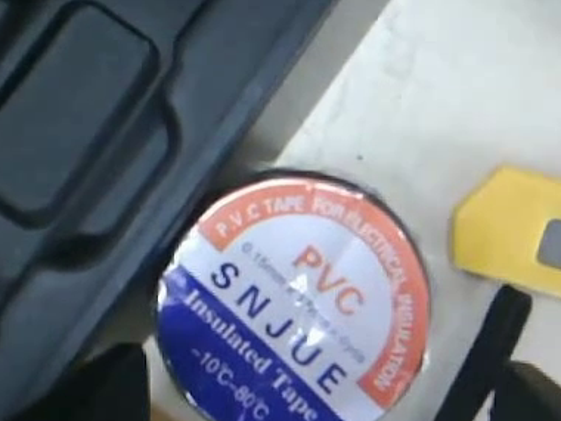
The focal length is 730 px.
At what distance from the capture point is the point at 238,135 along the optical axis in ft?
0.415

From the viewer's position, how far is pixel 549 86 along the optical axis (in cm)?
14.8

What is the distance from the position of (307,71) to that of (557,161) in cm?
5.4

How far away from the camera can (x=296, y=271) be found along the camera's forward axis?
13.2 cm

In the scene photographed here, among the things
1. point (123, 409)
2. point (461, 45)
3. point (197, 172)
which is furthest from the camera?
point (461, 45)

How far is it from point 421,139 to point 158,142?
53 mm

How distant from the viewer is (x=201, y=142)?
0.126m

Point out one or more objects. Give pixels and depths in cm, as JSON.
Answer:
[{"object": "tape roll", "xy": [296, 306], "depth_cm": 13.2}]

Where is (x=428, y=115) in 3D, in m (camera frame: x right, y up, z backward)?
(0.030, 0.019, -0.149)

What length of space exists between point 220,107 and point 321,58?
30 mm

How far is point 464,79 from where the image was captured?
0.487 feet

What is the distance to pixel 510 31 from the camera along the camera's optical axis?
0.486ft

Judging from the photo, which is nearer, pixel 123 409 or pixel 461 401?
pixel 123 409

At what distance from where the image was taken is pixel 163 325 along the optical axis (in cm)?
13.3

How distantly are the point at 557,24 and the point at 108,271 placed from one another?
10.1 cm

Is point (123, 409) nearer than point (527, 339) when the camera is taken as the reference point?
Yes

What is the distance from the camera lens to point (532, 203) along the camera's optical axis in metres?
0.140

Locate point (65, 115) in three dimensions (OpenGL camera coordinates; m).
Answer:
(-0.042, 0.018, -0.144)
